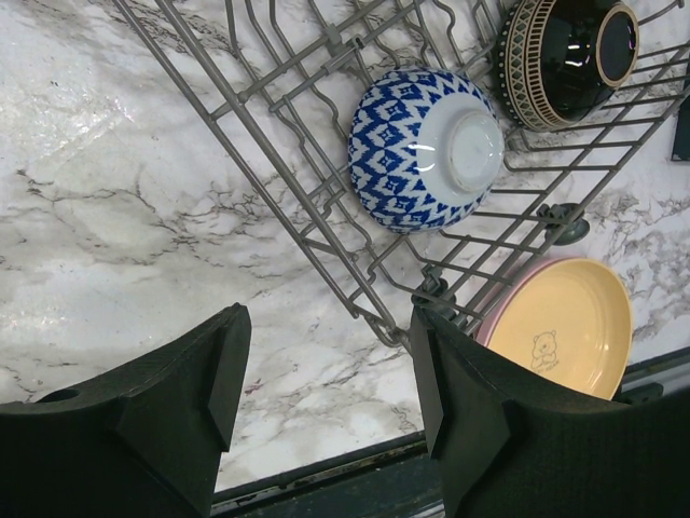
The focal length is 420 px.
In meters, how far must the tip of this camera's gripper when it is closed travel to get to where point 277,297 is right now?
0.15

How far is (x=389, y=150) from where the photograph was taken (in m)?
0.25

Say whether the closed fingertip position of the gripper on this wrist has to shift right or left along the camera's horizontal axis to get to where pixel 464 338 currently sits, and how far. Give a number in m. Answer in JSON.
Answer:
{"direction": "right", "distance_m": 0.037}

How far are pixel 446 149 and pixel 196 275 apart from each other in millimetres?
170

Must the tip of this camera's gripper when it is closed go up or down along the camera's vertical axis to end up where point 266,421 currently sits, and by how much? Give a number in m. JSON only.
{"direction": "down", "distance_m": 0.095}

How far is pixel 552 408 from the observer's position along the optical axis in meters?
0.06

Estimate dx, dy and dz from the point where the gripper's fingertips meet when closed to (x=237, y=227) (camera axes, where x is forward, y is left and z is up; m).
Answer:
(0.119, 0.064, 0.042)

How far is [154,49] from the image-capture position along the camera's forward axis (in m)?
0.20

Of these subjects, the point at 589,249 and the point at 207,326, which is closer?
the point at 207,326

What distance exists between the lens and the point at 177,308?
0.26 meters

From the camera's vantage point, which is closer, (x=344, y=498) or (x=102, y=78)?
(x=102, y=78)

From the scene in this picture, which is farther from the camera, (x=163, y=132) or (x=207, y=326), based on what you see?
(x=163, y=132)

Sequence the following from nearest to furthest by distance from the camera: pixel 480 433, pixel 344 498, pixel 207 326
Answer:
pixel 480 433
pixel 207 326
pixel 344 498

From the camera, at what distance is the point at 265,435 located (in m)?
0.31

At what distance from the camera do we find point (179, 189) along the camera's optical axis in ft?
0.81

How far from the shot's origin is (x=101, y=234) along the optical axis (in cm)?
23.4

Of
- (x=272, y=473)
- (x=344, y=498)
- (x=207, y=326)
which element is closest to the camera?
(x=207, y=326)

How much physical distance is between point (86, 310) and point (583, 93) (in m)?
0.36

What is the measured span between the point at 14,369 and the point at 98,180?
4.42 inches

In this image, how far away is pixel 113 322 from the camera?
245 millimetres

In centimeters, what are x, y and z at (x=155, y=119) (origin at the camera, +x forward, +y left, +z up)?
(23.5, 10.8, 8.1)

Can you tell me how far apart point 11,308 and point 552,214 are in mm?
326

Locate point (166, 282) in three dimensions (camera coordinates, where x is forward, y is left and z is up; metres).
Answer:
(0.255, 0.110, -0.011)

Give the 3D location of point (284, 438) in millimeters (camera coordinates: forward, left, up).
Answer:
(316, 49, -131)

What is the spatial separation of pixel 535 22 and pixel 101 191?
0.30m

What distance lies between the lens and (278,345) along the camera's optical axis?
299 millimetres

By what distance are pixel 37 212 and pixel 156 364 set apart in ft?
0.59
